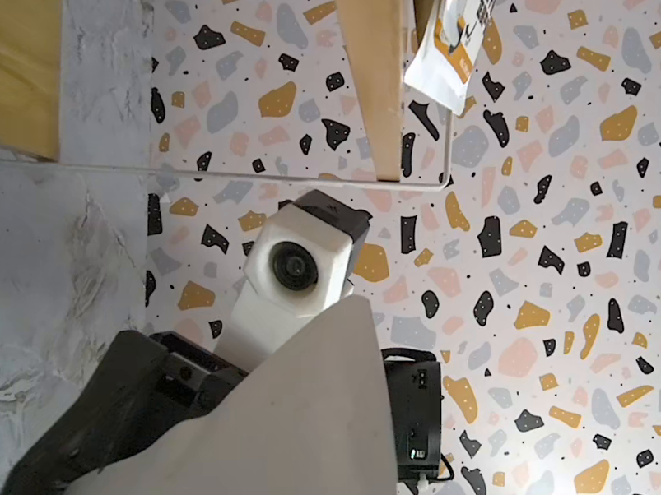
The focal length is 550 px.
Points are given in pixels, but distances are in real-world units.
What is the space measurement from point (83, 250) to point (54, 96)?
358mm

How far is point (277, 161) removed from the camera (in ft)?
2.709

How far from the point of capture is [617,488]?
0.766 m

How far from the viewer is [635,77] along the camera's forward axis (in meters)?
0.767

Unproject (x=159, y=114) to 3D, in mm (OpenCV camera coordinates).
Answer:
(-238, -174, 837)

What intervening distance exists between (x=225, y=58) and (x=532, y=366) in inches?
24.06

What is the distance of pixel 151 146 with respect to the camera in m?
0.770

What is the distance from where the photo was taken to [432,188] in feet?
2.571

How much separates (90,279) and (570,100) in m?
0.664

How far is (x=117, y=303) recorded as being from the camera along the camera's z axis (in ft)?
2.269

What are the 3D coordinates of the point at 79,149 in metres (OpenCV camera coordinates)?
(-0.254, -0.092, 0.611)

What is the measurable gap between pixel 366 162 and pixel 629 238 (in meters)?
0.401

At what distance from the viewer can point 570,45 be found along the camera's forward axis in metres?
0.775

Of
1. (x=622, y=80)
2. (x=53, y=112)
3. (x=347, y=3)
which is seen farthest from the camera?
(x=622, y=80)

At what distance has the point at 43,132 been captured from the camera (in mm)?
286

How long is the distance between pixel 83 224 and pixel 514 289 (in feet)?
1.847

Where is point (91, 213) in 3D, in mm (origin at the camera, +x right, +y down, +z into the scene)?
(-252, -32, 633)

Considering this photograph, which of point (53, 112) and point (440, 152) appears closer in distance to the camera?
point (53, 112)

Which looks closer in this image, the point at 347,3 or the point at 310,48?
the point at 347,3

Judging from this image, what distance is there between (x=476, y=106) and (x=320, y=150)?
0.763 feet

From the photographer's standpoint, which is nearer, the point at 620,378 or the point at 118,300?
the point at 118,300

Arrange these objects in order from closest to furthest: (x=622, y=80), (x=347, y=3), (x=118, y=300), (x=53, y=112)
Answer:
(x=347, y=3), (x=53, y=112), (x=118, y=300), (x=622, y=80)

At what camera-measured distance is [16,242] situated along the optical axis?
51.7 centimetres
